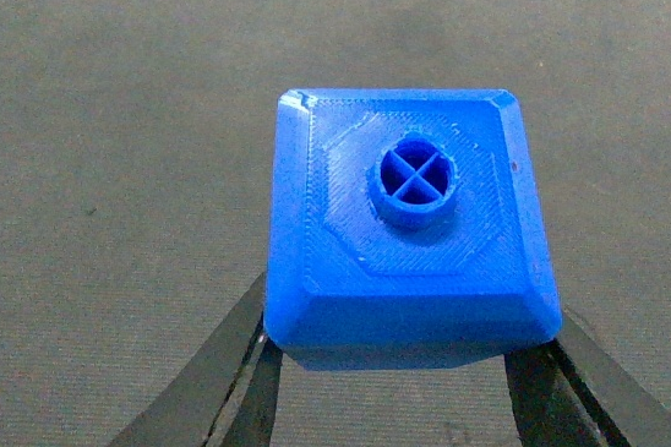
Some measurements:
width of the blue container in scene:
4 cm
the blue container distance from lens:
7 cm
